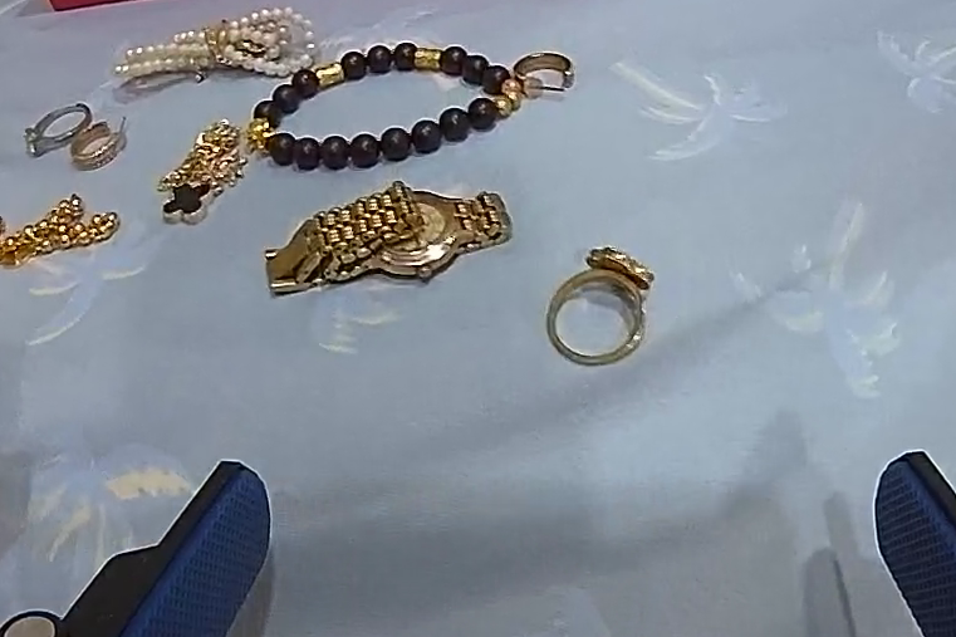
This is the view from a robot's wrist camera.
**Longest side of the gold watch — how long?
[a] 5 centimeters
[b] 11 centimeters
[c] 8 centimeters
[d] 4 centimeters**
a

**At what distance from the camera does the gold watch appear?
[a] 32 centimeters
[b] 9 centimeters
[c] 17 centimeters**
c

